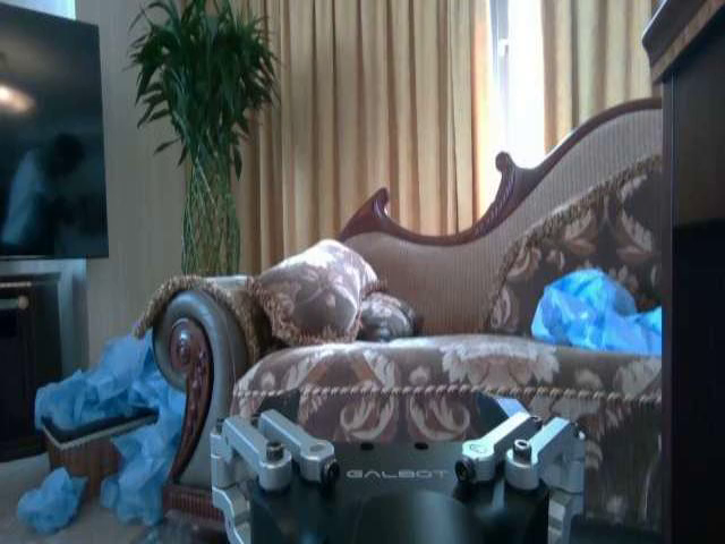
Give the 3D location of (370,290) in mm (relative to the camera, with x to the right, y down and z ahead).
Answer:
(22, 37, 1591)

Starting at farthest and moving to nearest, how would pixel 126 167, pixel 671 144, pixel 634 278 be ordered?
pixel 126 167, pixel 634 278, pixel 671 144

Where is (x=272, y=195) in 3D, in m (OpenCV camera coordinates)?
(-0.705, -0.472, 2.777)

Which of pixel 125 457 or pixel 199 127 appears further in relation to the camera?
pixel 199 127

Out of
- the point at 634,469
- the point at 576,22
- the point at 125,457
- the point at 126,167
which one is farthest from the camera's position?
the point at 126,167

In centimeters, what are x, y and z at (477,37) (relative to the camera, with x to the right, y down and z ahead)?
(66.8, -108.2, 219.4)

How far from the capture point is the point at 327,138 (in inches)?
101.91

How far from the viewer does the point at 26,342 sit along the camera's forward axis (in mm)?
1731

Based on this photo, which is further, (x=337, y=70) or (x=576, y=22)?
(x=337, y=70)

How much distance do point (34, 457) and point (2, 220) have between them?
0.862 metres

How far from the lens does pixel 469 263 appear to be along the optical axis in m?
1.637

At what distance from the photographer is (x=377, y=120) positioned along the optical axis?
2458mm

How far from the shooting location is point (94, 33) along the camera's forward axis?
6.812ft

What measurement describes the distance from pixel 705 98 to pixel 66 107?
8.484 ft

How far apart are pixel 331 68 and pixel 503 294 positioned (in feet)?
5.958

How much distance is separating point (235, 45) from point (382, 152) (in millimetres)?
999

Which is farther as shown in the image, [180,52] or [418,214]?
[418,214]

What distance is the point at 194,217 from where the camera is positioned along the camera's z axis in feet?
6.722

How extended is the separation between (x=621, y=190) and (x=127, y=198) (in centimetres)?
266.9

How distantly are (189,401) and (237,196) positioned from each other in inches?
75.48

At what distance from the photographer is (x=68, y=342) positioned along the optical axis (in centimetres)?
211.4

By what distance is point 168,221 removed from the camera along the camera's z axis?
2681mm

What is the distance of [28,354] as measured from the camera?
1740 mm
